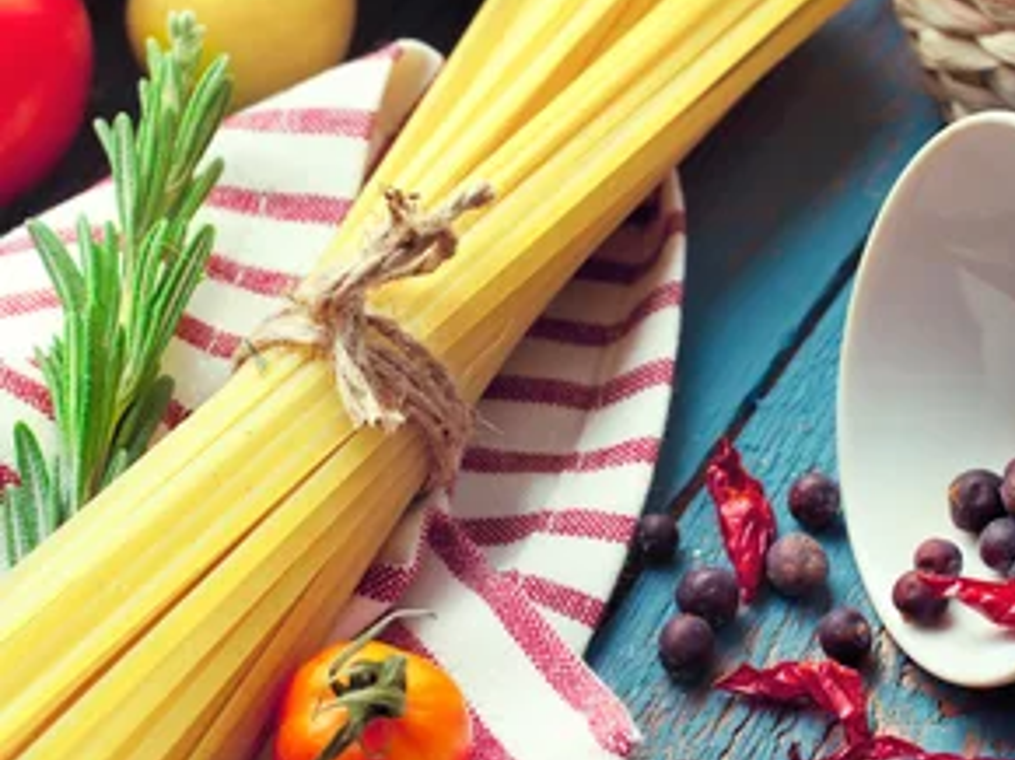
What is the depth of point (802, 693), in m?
0.519
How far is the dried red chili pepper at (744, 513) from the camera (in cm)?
54.3
